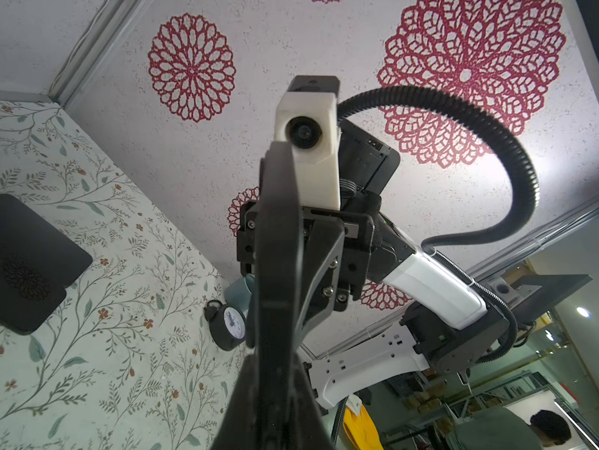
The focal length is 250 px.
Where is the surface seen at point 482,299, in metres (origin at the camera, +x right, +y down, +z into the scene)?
(0.256, 0.099, 0.389)

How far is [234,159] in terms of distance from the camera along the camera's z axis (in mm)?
644

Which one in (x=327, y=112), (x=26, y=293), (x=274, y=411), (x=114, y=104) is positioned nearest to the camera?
(x=274, y=411)

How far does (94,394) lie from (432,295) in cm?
45.9

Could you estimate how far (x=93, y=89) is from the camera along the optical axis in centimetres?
56.0

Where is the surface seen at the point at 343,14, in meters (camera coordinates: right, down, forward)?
(0.090, -0.420, 0.546)

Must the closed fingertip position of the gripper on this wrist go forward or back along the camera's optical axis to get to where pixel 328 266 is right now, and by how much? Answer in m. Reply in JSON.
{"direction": "forward", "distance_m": 0.063}

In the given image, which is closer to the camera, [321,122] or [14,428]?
[321,122]

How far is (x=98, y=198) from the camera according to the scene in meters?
0.47

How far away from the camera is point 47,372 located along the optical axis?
26.8 cm

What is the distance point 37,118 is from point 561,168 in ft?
3.88

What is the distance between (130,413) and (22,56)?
637mm

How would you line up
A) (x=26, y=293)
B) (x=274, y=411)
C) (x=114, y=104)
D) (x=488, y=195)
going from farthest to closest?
(x=488, y=195) → (x=114, y=104) → (x=26, y=293) → (x=274, y=411)

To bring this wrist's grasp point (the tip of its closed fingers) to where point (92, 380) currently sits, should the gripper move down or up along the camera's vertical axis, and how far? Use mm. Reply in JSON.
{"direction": "down", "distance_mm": 142}

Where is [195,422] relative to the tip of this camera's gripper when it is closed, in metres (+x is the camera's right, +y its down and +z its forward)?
(-0.158, 0.249, 0.299)

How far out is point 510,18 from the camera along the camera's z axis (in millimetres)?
567

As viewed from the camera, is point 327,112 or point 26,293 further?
point 26,293

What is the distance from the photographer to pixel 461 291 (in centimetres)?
36.6

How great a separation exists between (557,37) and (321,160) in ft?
2.46

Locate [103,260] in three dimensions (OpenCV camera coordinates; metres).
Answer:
(-0.346, 0.059, 0.407)

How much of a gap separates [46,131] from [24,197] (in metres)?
0.18

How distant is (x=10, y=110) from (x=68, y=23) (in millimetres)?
201

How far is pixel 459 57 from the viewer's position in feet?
1.92

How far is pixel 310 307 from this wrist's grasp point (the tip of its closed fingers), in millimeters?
76

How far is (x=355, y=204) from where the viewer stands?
0.873 feet

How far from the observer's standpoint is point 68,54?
50.3 centimetres

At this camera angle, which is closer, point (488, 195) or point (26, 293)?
point (26, 293)
